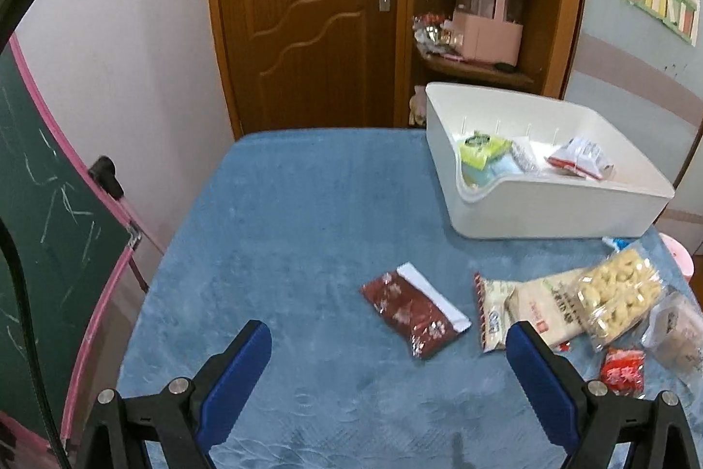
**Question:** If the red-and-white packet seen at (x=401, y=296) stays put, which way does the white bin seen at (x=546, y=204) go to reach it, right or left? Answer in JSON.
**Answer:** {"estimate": "left"}

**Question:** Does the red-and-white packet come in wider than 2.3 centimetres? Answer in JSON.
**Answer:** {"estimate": true}

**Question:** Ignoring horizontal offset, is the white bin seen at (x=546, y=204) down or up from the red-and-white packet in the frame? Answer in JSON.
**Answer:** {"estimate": "up"}

